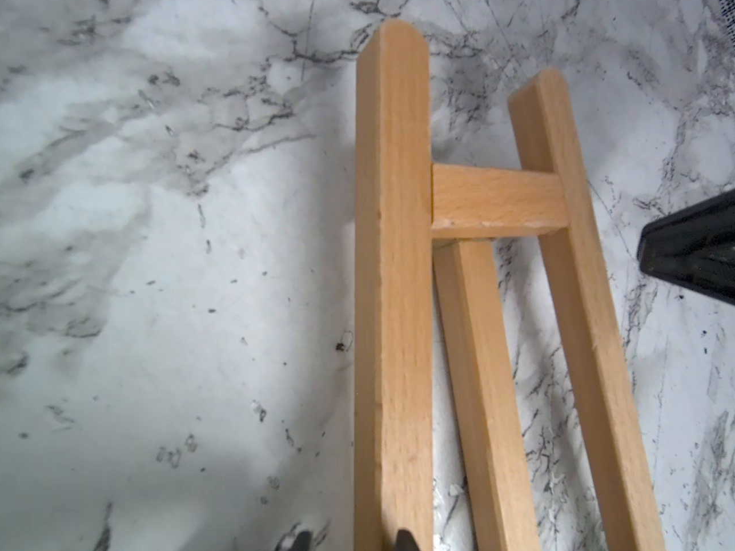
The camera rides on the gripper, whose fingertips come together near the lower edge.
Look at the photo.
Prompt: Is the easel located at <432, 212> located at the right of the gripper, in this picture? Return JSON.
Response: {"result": true}

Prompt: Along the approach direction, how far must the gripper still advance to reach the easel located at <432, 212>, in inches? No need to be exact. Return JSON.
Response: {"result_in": 2}

